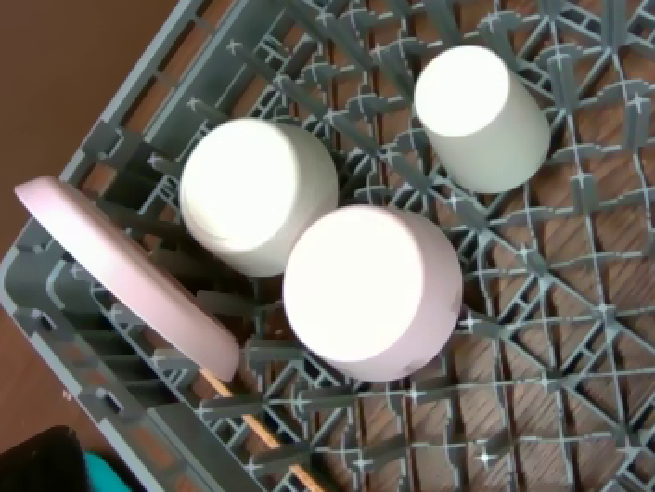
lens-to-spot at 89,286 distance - 21.3 inches.
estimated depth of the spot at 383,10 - 19.3 inches.
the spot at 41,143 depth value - 21.9 inches.
